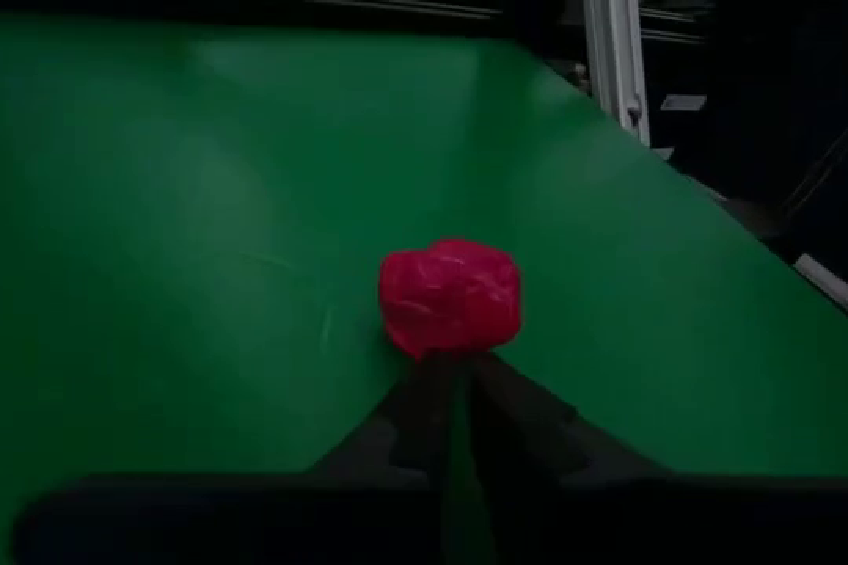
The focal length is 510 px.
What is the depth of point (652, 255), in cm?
17.4
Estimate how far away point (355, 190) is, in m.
0.167
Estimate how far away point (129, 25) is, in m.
0.219
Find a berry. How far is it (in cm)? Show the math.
Pixel: (449, 297)
Endpoints: (380, 306), (520, 286)
Apparent span = √((520 − 380)² + (306 − 286)²) = 141 px
True span ≈ 3.0 cm
Depth = focal length × true span / apparent span = 510 × 3.0 / 141 = 10.9 cm
